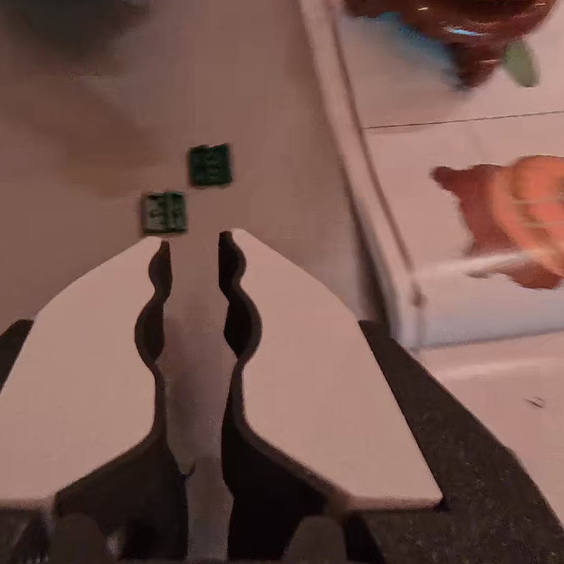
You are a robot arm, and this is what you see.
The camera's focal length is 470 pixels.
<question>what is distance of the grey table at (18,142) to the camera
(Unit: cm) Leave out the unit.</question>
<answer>17</answer>
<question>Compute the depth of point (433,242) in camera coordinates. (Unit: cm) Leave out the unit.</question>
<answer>18</answer>
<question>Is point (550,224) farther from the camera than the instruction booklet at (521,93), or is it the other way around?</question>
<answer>instruction booklet at (521,93)</answer>
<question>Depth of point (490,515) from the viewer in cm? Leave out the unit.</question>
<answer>7</answer>
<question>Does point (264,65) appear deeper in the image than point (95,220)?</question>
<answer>yep</answer>
